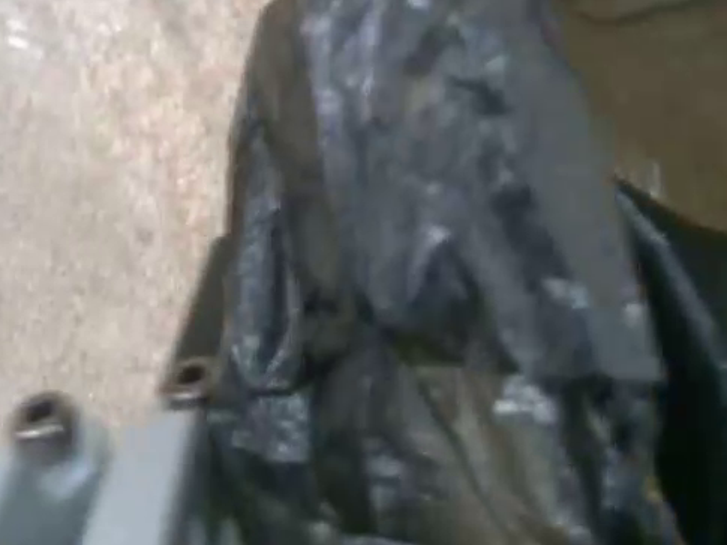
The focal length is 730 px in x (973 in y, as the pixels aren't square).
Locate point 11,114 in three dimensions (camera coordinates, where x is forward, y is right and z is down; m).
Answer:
(0.297, -0.143, -0.048)

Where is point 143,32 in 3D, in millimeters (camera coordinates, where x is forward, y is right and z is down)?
(320, -97, -79)

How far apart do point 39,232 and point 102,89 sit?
0.173 feet

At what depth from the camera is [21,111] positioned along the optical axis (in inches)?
11.76

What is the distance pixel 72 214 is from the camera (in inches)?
11.82

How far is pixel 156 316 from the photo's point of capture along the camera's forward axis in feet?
1.003

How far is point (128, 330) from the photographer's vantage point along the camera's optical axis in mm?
302

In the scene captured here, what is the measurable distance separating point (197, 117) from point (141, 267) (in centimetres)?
5.6

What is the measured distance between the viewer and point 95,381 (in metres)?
0.294

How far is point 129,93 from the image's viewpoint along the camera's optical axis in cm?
31.4

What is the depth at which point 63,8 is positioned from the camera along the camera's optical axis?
1.016 ft

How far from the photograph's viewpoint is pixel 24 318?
0.948ft

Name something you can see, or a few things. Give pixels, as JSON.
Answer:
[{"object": "trash can", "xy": [451, 178]}]
